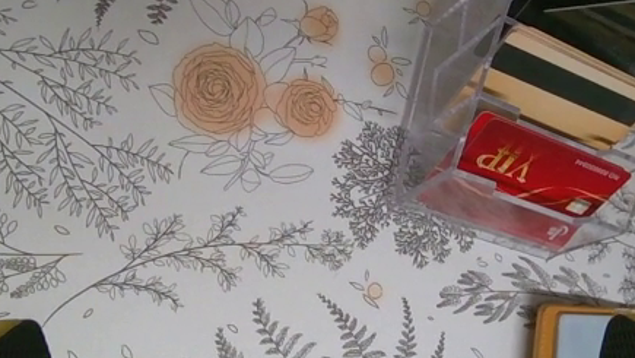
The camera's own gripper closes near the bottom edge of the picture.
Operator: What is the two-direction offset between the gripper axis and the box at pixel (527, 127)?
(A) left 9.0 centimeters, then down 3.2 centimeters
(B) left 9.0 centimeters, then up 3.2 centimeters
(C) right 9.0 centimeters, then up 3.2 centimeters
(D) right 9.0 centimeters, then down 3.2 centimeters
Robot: (D) right 9.0 centimeters, then down 3.2 centimeters
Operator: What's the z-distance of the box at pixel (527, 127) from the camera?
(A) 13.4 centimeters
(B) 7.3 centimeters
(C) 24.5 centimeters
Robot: (C) 24.5 centimeters
